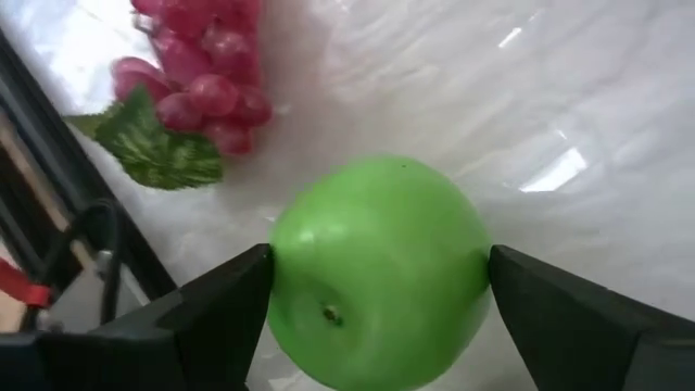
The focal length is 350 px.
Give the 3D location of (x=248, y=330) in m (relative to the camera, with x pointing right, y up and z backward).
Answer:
(-0.025, -0.033, -0.087)

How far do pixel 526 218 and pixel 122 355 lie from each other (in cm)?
14.6

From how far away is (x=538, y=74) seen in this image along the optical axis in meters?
0.14

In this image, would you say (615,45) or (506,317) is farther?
(615,45)

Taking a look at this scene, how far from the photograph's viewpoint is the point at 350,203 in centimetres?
9.8

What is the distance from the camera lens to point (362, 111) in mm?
161

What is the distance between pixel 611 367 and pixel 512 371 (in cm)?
10.5

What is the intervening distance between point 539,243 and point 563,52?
0.08 meters

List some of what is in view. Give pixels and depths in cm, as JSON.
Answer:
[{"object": "green apple", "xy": [378, 270], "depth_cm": 9.1}]

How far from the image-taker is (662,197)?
134 millimetres

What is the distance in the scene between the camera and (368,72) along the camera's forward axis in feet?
0.52

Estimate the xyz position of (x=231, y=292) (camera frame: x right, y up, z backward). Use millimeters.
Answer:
(-26, -21, -77)

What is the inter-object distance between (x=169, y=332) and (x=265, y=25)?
15.4 cm

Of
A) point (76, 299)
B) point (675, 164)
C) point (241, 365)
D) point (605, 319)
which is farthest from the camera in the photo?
point (76, 299)

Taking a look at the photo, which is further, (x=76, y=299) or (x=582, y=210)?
(x=76, y=299)

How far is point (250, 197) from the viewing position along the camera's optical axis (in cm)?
18.0

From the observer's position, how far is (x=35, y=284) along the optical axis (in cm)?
18.7

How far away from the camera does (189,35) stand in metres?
0.13
